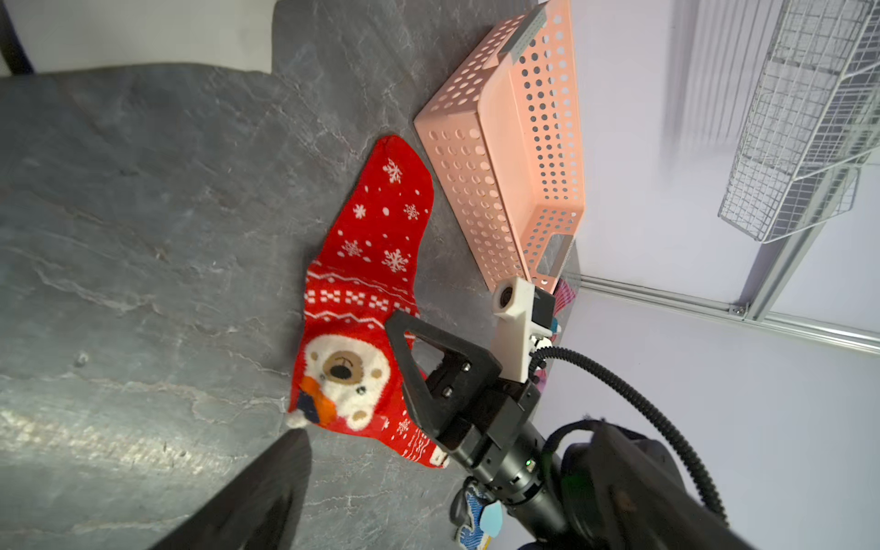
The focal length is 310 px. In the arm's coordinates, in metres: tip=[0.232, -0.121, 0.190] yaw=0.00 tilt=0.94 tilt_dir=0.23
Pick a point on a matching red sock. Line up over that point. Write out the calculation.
Matching red sock: at (346, 394)
Spot straight below the gripper: (223, 306)
Error right in the image ≈ 0.048 m
Error up in the image ≈ -0.066 m
Image right, in the arm's axes = (cos(yaw), sin(yaw)) = (cos(0.00), sin(0.00)) = (1.000, 0.000)
Image up, in the arm's axes = (-sin(yaw), cos(yaw)) = (0.000, 1.000)
Move = error right × image right + error up × image up = 0.048 × (1.000, 0.000) + (-0.066) × (0.000, 1.000) = (0.048, -0.066) m
Goal = tip + move = (0.232, -0.121) + (0.048, -0.066) = (0.280, -0.187) m
Length of the move = √(0.048² + (-0.066)²) = 0.082 m
Lined up before moving (within 0.02 m)? 0.082 ≥ 0.02, so no
